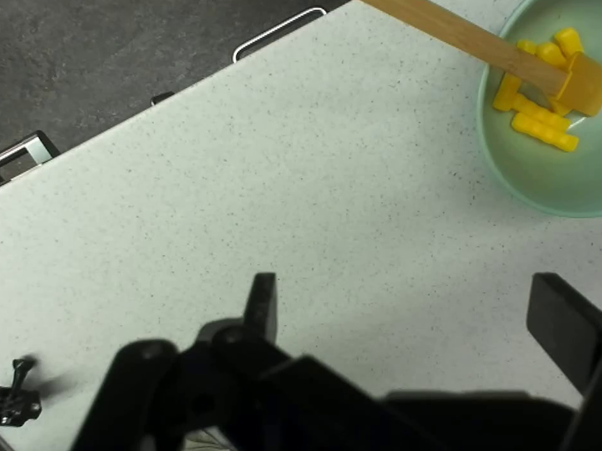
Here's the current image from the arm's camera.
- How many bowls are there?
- One
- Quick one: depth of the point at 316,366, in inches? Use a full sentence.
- From the viewpoint of this photo, the point at 316,366 is 3.8 in away.
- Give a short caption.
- Gripper above a speckled counter with a bowl
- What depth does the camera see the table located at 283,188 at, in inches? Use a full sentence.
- The estimated depth of the table located at 283,188 from the camera is 16.6 in.
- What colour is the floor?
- Dark grey
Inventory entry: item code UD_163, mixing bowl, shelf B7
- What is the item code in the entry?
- The item code is UD_163.
